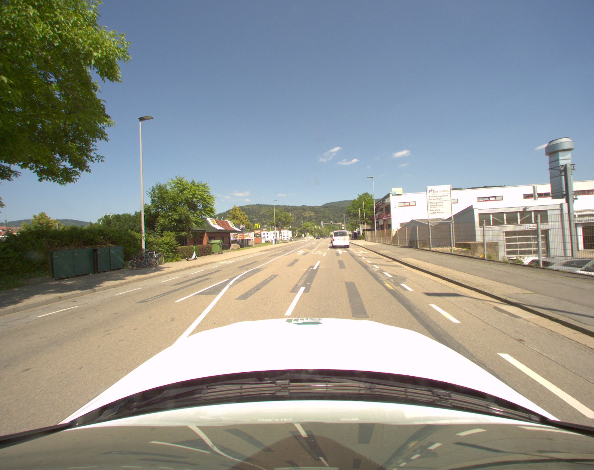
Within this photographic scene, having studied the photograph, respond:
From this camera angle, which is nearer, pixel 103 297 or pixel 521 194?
pixel 103 297

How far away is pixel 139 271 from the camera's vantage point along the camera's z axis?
1175cm

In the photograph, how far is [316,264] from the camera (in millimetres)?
11440

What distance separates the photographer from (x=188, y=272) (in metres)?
11.6

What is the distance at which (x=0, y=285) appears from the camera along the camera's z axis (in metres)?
7.68

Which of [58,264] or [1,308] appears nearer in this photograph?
[1,308]

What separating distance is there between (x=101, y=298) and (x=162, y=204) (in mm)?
11671

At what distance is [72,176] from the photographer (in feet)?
33.8

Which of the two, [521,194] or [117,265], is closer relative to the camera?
[117,265]

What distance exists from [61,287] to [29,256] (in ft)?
6.04

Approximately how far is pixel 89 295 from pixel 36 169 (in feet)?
22.9

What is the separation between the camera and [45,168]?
32.1 ft

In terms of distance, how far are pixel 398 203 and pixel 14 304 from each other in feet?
154

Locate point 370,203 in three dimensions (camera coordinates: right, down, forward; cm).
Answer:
(1607, -681, 5151)

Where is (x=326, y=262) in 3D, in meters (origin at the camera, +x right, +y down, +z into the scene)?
(1.37, 1.53, 12.03)

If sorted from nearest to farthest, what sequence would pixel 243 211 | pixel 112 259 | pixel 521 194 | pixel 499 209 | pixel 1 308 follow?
pixel 1 308
pixel 112 259
pixel 499 209
pixel 521 194
pixel 243 211

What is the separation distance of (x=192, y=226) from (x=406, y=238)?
61.6ft

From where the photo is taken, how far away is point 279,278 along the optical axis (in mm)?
8095

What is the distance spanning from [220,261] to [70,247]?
804 cm

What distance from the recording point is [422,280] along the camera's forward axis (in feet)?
23.4

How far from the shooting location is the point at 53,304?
661cm

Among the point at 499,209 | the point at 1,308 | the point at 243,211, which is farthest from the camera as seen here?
the point at 243,211

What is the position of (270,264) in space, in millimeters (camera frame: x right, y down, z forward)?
(-1693, 1699, 12451)
